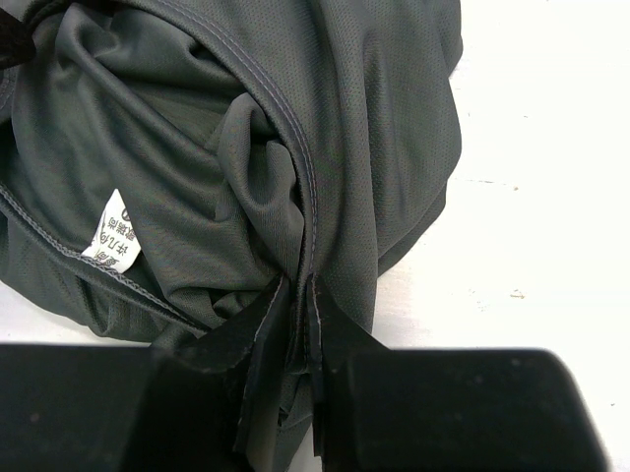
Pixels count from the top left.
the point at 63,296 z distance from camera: 166 mm
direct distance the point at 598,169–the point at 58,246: 237 mm
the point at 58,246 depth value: 153 mm
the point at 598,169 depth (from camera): 175 mm
